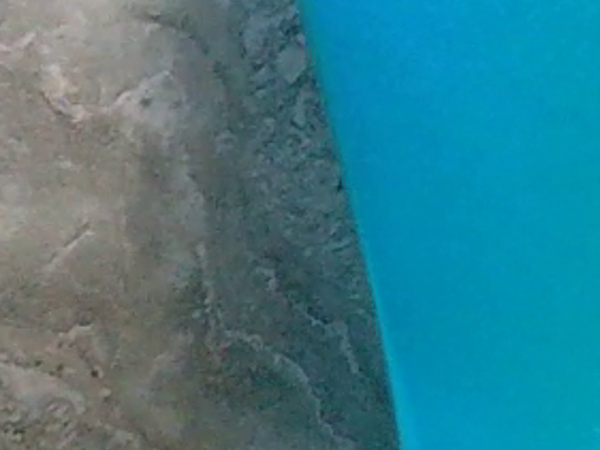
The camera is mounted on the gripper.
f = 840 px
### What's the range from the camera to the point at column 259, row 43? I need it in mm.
Approx. 96 millimeters

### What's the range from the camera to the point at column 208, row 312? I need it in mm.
Approx. 99 millimeters

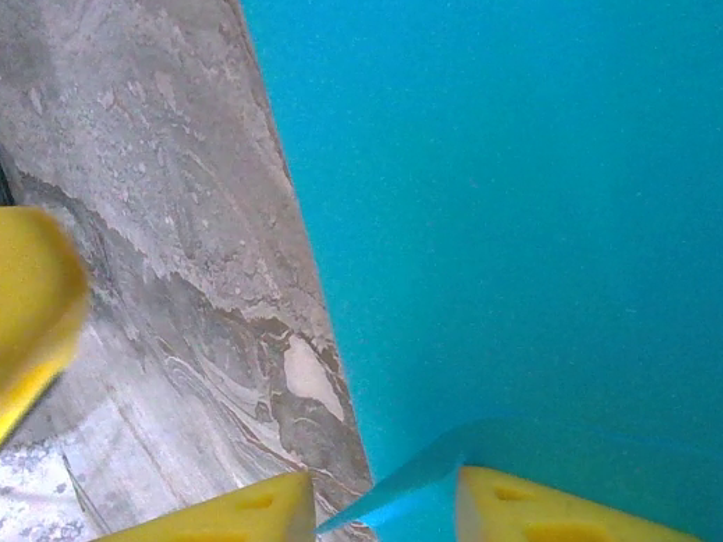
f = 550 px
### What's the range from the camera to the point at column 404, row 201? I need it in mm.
Approx. 81 millimeters

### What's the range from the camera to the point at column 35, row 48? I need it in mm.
Approx. 201 millimeters

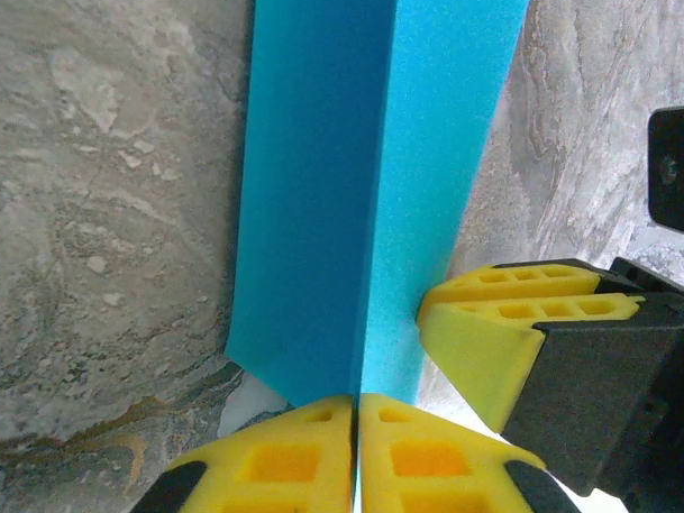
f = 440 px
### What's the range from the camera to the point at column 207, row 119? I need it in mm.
Approx. 75 millimeters

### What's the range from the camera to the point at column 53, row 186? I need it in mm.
Approx. 61 millimeters

